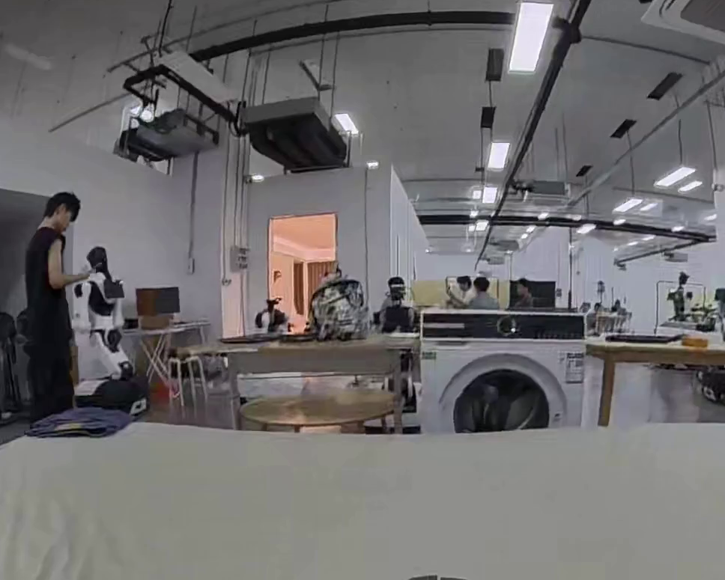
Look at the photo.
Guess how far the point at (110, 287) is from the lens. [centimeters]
355.0 centimeters
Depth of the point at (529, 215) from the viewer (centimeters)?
810.2 centimeters
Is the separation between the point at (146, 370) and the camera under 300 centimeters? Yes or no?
no
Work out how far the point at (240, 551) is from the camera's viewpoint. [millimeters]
452 millimeters
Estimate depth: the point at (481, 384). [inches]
56.0 inches
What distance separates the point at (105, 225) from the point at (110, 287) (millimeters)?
1915 millimeters
